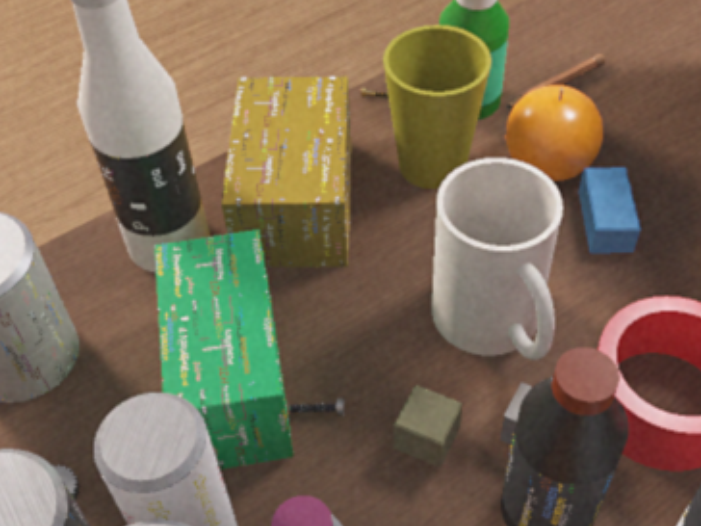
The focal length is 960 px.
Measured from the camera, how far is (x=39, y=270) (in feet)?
1.88

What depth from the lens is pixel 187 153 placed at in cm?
63.3

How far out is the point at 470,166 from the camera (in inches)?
23.27

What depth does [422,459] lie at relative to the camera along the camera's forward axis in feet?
1.92

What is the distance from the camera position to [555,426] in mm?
462

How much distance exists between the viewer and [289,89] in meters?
0.70

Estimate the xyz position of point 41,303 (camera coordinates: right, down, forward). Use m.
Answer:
(-0.185, 0.024, 0.580)

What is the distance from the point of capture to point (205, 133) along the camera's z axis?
199.5 cm

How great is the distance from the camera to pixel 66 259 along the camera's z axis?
2.294 ft

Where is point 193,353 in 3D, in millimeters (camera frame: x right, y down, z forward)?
(-90, 52, 553)

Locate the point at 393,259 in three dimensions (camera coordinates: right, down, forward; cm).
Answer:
(3.1, -0.3, 68.8)

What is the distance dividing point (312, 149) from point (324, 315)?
114 millimetres

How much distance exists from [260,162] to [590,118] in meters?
0.24

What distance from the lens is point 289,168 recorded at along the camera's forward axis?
0.65 meters
